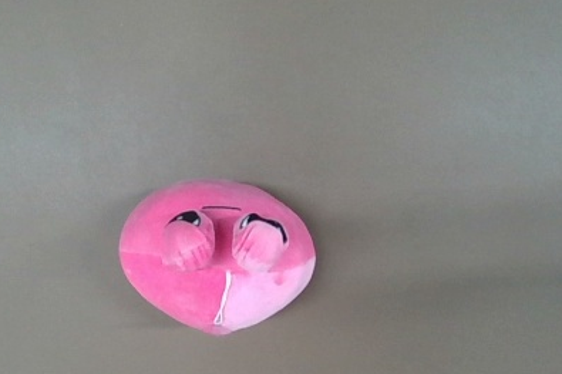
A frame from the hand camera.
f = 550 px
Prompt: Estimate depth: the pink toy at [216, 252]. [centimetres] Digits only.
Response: 47.4

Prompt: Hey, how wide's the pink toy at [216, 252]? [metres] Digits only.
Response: 0.169

